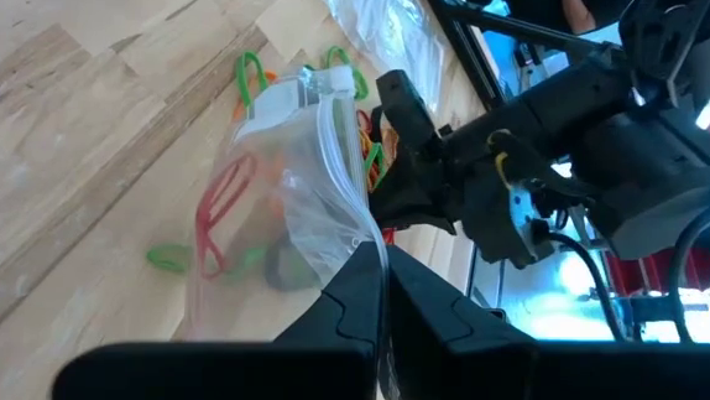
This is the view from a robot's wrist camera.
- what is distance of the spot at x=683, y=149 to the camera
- ~8.5 in
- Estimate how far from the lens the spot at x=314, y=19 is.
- ~15.5 in
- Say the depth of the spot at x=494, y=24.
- ~25.4 in
